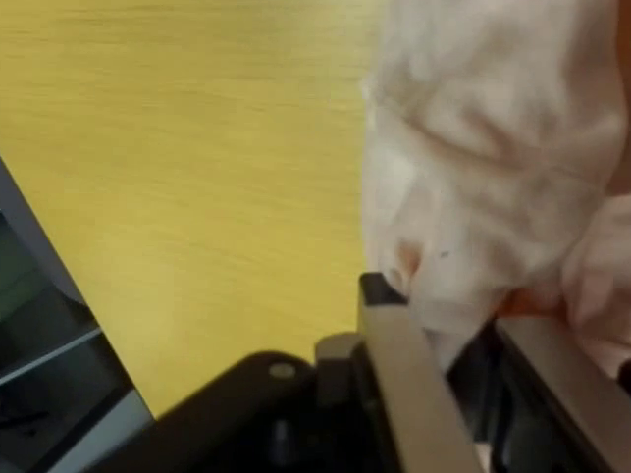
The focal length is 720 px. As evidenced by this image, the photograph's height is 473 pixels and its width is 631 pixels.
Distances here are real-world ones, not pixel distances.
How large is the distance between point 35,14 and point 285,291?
0.641ft

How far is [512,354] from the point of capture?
0.127m

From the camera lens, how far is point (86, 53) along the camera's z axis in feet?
1.180

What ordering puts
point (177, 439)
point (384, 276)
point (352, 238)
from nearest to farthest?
point (177, 439), point (384, 276), point (352, 238)

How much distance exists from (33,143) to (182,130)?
16.3cm

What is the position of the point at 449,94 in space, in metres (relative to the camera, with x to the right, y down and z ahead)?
(0.025, -0.027, 0.138)

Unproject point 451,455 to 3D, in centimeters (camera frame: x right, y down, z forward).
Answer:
(1.7, 2.8, 9.2)

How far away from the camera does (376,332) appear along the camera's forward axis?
130 millimetres

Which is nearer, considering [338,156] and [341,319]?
[338,156]

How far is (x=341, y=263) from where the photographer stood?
1.130 feet

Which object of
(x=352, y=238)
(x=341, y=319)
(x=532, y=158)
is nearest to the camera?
(x=532, y=158)

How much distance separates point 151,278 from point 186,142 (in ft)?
0.520

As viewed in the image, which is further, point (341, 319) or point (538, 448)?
point (341, 319)

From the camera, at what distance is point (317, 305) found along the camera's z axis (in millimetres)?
383

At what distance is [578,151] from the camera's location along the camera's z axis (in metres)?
0.132

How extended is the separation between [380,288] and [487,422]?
3.7 centimetres

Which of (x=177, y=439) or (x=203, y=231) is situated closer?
(x=177, y=439)

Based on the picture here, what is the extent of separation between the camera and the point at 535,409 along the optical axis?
0.113m

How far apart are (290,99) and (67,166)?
22.3 centimetres

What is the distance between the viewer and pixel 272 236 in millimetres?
367

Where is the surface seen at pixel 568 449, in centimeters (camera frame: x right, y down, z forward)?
(3.4, 2.9, 10.0)

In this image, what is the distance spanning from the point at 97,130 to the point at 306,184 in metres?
0.149

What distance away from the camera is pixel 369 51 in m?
0.252
